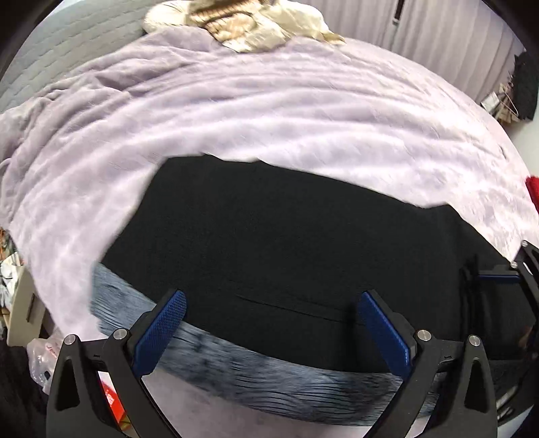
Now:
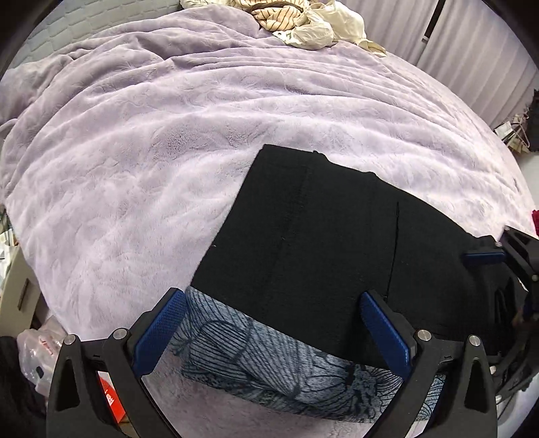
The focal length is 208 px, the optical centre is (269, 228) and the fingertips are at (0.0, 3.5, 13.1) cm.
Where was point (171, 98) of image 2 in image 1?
[116, 131]
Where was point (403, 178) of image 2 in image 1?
[315, 158]
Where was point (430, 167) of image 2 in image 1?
[360, 141]
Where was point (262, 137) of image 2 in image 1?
[172, 150]
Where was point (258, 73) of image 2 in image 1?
[187, 92]
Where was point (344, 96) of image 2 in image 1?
[267, 93]
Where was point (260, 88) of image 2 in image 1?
[188, 105]
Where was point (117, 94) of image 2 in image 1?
[81, 133]
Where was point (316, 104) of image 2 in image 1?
[230, 108]
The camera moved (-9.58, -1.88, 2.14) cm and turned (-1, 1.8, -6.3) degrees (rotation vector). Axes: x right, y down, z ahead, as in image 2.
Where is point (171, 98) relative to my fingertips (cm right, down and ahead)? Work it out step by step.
Same point in image 1: (116, 131)
Lens distortion: too large to triangulate
Estimated depth ≈ 18.0 cm
Right of the camera ≈ -10.9 cm
Down from the camera ≈ -14.5 cm
From the fingertips = (right, down, depth) − fingertips = (-10.9, -14.5, 18.0) − (0.0, 3.5, 13.1) = (-10.9, -18.0, 4.9) cm
If I closed now, would that point be between the fingertips? no
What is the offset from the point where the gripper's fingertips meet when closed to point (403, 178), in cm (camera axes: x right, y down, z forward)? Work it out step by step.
Same point in image 1: (315, 158)
Lens distortion: too large to triangulate
Estimated depth ≈ 18.8 cm
Right of the camera ≈ 14.6 cm
Down from the camera ≈ -5.5 cm
From the fingertips = (right, down, depth) − fingertips = (14.6, -5.5, 18.8) − (0.0, 3.5, 13.1) = (14.6, -9.0, 5.7) cm
If I closed now, would that point be between the fingertips? no
